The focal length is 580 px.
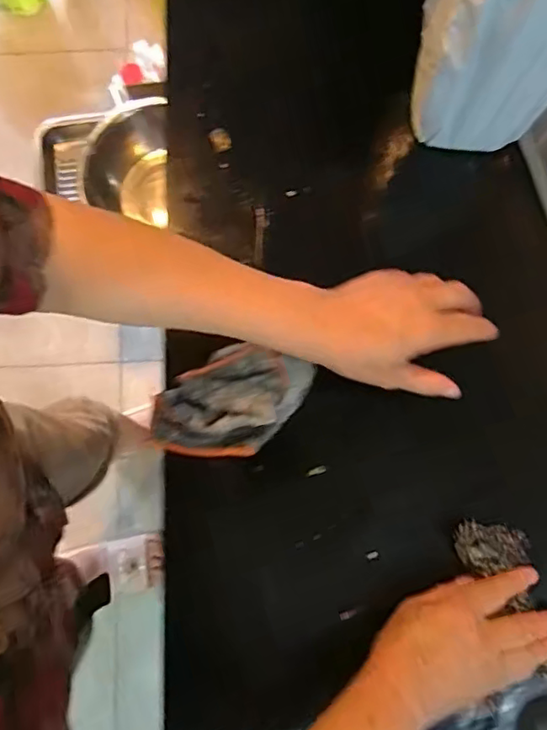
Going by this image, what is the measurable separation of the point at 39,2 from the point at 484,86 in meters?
1.351

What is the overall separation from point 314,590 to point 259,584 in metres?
0.047

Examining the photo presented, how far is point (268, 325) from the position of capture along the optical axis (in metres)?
0.407

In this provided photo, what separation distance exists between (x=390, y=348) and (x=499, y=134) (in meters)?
0.249

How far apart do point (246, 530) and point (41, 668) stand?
235 millimetres

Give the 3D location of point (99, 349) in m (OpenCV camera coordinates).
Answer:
(-0.377, -0.047, 1.266)

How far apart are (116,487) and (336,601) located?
0.824 meters

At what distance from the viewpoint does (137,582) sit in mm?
1158

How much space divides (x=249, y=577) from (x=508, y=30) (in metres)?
0.469

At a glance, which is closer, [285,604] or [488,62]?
[488,62]

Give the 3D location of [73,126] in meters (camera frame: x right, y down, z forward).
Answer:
(-0.361, -0.439, 1.001)

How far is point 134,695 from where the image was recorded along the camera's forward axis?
1219 millimetres

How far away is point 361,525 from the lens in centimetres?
52.6

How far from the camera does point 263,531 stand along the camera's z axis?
1.755ft

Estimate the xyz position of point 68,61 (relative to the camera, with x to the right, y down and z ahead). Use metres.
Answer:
(-0.512, -0.769, 1.361)

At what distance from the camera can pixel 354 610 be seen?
20.17 inches

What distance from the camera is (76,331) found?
125.3 centimetres

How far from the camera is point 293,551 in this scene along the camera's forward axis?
1.732ft

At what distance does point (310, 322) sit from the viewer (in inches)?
16.33
